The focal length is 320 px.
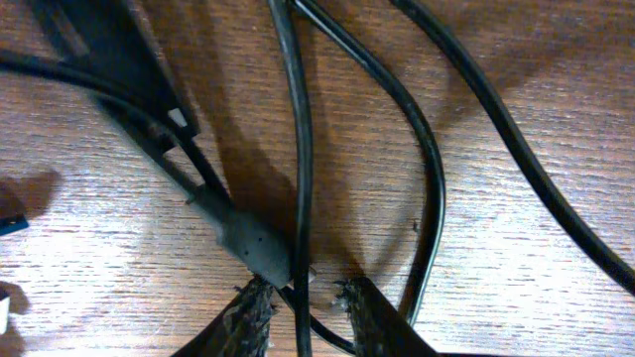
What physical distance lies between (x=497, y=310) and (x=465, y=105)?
0.068m

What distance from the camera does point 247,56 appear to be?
72mm

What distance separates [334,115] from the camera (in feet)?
0.253

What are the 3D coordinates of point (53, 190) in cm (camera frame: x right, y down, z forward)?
(-7.1, 0.3, 8.5)

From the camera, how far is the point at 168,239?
0.298 feet

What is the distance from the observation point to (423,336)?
0.348ft

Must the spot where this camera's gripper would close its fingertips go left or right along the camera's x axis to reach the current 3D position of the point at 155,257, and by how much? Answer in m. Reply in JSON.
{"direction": "left", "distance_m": 0.047}

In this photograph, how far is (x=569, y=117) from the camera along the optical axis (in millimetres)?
77

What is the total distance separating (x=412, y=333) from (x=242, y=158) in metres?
0.055

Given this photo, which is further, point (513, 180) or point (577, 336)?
point (577, 336)

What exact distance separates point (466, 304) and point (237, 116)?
0.089 m

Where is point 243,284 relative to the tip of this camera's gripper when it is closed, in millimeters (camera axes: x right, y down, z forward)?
(-22, -2, 2)

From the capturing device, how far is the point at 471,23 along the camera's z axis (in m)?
0.069

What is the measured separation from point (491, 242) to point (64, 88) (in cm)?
11.7

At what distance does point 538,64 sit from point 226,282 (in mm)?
99

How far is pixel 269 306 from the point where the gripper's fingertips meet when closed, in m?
0.015

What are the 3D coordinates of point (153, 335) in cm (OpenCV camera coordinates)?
(-5.5, 5.2, 10.6)

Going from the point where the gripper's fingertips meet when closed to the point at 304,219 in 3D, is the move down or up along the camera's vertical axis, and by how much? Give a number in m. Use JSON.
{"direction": "up", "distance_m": 0.023}

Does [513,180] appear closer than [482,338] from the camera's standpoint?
Yes

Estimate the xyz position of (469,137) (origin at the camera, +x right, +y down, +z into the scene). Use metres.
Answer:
(0.037, -0.010, 0.079)

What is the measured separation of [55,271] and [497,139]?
13.0 centimetres

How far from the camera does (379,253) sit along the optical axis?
0.093 meters

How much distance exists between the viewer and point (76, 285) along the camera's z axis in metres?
0.097

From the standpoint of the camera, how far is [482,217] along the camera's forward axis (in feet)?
0.289

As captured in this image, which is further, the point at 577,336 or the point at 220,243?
the point at 577,336
